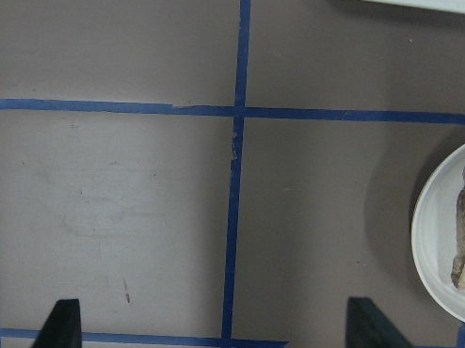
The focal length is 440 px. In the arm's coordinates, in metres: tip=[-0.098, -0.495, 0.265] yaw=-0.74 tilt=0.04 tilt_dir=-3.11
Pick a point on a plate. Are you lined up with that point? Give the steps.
Plate: at (433, 222)
Where the gripper would land: (197, 173)
Error right in the picture ≈ 0.229 m
Error up in the picture ≈ -0.048 m
Picture right, in the arm's axes = (cos(yaw), sin(yaw)) = (cos(-0.74), sin(-0.74)) = (0.738, -0.674)
Picture up, in the arm's axes = (-sin(yaw), cos(yaw)) = (0.674, 0.738)
Move = error right × picture right + error up × picture up = 0.229 × (0.738, -0.674) + (-0.048) × (0.674, 0.738) = (0.137, -0.190) m
Target = tip + move = (-0.098, -0.495) + (0.137, -0.190) = (0.039, -0.685) m
Distance to move = √(0.137² + (-0.190)²) = 0.234 m
Lined up (within 0.02 m)? 0.234 ≥ 0.02, so no
